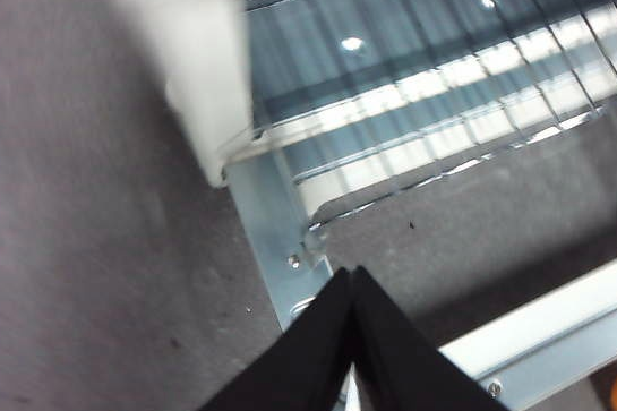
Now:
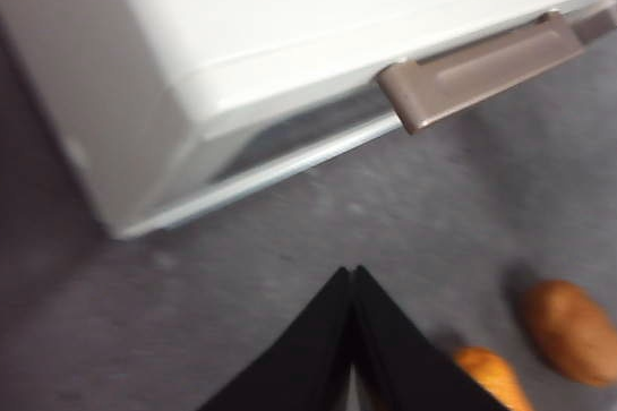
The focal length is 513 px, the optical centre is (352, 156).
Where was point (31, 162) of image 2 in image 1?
[166, 120]
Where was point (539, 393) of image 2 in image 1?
out of view
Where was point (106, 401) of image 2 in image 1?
[222, 353]
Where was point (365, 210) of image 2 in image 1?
[516, 176]
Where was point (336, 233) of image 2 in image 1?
[478, 202]
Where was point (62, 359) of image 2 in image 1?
[184, 307]
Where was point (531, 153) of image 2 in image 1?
out of view
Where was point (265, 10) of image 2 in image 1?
out of view
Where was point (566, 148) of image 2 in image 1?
out of view
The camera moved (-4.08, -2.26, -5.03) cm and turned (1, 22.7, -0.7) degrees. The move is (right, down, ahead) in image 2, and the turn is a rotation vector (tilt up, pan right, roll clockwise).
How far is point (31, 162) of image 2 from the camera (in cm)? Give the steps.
Match in image 1: (166, 120)
Lens distortion: small
Corrected for the turn = (166, 120) rotated by (-1, -22.7, 0.7) degrees = (-119, 116)
Disparity in x = -119 − 31 = -150 px
Pixels from centre = -119 − 352 = -471 px
Depth = (focal length × move right − pixels from centre × move ahead) ÷ disparity = (513 × (-4.08) − (-471) × (-5.03)) ÷ (-150) = (-2093.04 − 2369.13) ÷ (-150) = -4462.17 ÷ (-150) = 29.7 cm
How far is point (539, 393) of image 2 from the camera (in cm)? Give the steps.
Match in image 1: out of view, so can't triangulate
Depth by eye ≈ 42.5 cm
